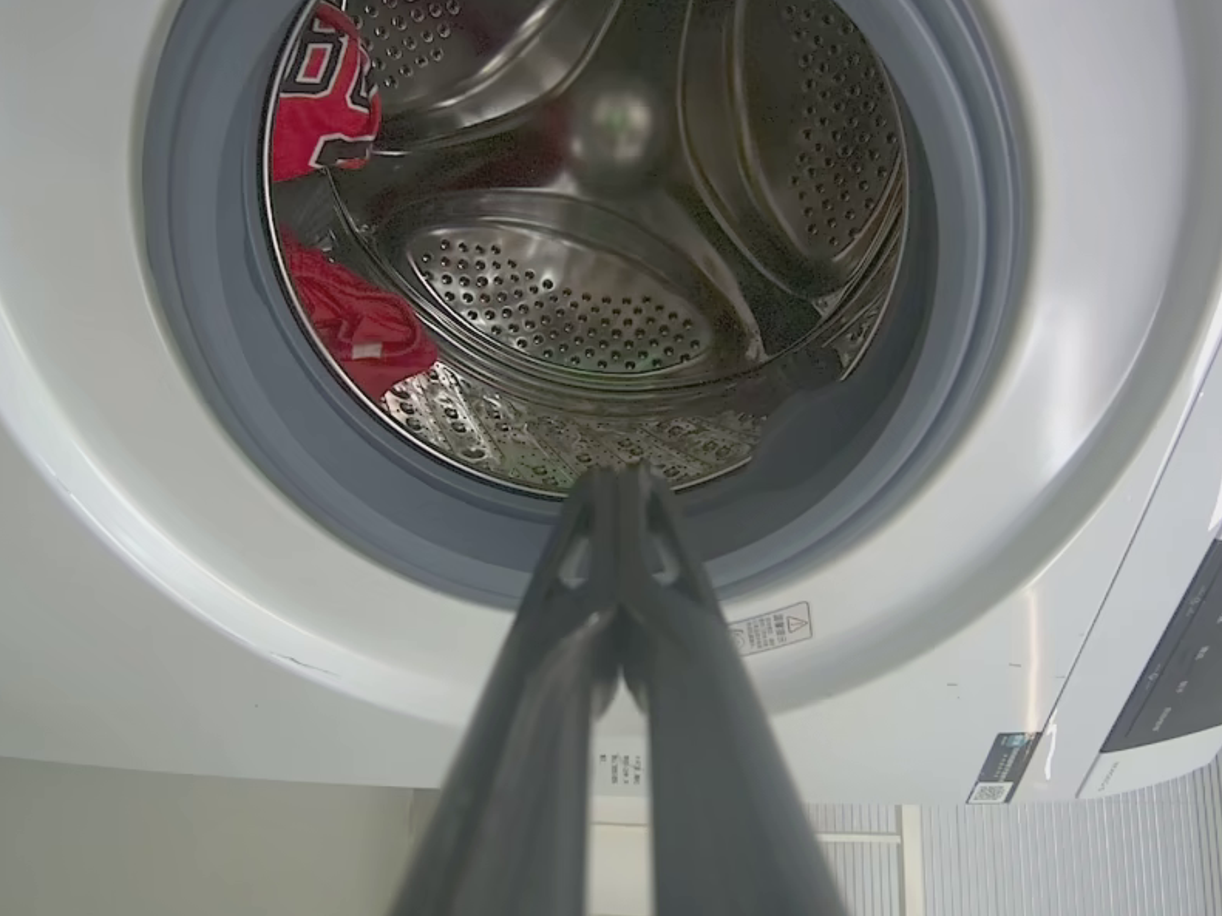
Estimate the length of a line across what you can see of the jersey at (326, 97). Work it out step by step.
Real size ≈ 8.1 cm
Opposite edges: (321, 168), (334, 7)
Size in the image = √((334 - 321)² + (168 - 7)²) = 162 px
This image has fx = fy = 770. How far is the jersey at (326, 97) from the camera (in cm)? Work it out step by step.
Distance = focal length × real size / size in the image = 770 × 8.1 / 162 = 38.5 cm
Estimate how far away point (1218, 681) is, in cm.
40.2
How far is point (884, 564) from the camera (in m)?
0.369
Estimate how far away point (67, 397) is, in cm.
33.9
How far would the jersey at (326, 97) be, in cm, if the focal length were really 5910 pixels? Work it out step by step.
Distance = focal length × real size / size in the image = 5910 × 8.1 / 162 = 295.5 cm
